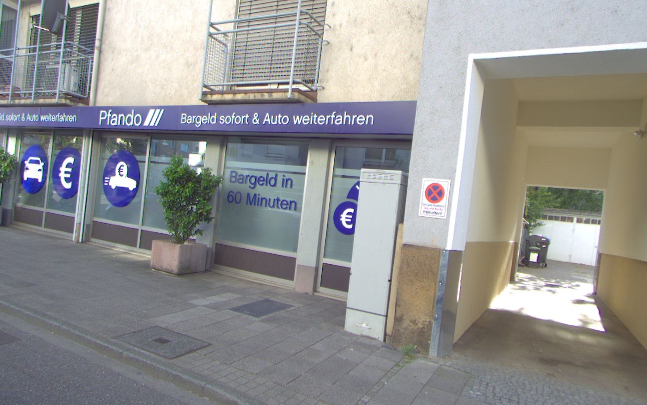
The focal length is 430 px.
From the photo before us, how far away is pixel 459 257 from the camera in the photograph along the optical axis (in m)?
4.51

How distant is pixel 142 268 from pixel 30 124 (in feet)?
17.3

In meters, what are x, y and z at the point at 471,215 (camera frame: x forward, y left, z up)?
(4.98, -1.71, -0.15)

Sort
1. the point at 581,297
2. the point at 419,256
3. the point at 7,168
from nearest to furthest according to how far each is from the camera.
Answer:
the point at 419,256, the point at 7,168, the point at 581,297

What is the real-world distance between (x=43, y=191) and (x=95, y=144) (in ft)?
11.7

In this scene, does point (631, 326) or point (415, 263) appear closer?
point (415, 263)

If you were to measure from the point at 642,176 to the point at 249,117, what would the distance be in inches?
275

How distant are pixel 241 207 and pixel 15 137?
725 centimetres

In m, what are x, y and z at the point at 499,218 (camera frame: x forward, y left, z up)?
(8.07, -3.29, -0.30)

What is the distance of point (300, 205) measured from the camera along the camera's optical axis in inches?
281

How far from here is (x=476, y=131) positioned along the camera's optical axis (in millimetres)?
4744

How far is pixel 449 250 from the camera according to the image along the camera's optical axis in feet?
14.9

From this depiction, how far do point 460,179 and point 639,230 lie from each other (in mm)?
4983

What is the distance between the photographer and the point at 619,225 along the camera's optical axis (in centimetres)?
960

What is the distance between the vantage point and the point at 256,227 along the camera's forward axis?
297 inches

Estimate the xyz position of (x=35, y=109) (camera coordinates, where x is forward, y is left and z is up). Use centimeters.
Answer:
(993, 660, 204)

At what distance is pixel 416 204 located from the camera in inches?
185

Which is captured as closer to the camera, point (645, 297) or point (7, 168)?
point (645, 297)

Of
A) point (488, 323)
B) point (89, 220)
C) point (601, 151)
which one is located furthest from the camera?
point (601, 151)

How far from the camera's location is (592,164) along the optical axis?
42.1 ft

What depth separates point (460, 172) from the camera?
454 cm

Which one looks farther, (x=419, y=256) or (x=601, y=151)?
(x=601, y=151)

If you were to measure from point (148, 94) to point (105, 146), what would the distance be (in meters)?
1.85
